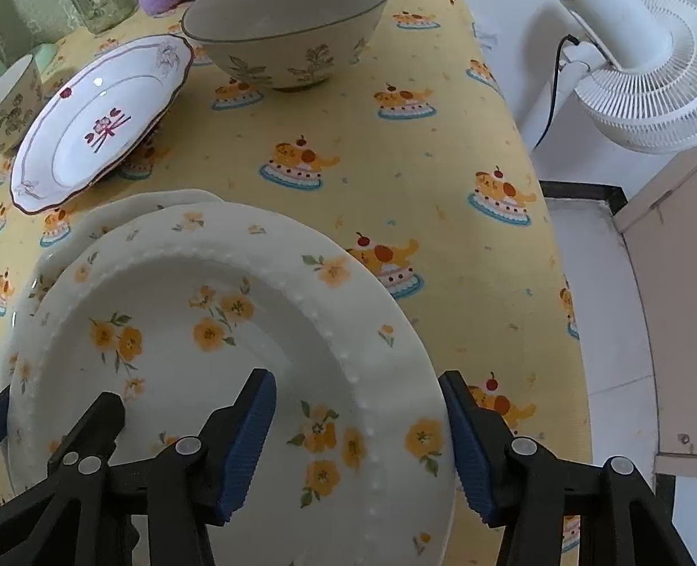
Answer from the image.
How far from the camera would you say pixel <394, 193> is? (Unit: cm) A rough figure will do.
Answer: 18 centimeters
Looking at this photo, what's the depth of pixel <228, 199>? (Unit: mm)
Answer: 180 millimeters
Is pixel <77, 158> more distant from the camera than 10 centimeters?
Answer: yes
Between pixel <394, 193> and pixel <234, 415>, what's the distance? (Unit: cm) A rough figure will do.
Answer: 13 centimeters
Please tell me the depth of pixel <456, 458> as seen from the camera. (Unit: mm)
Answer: 86 millimeters
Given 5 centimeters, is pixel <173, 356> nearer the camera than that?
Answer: no
